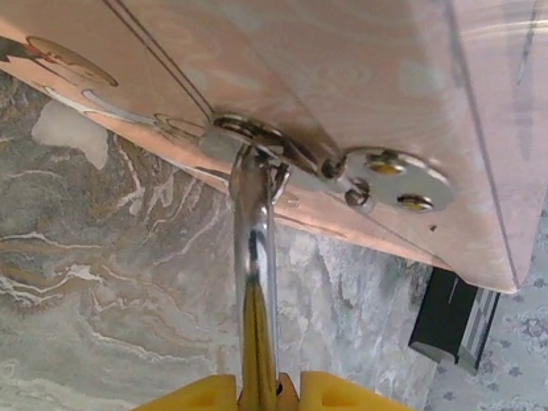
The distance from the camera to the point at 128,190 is 0.135 meters.
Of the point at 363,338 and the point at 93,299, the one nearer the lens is the point at 93,299.
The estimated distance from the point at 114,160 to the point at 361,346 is 0.255 meters.
